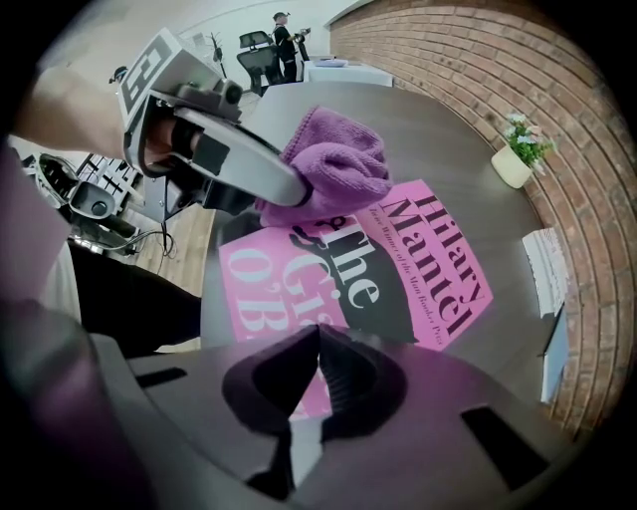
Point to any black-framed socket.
Not visible.
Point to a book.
(398, 258)
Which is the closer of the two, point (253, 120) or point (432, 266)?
Point (432, 266).
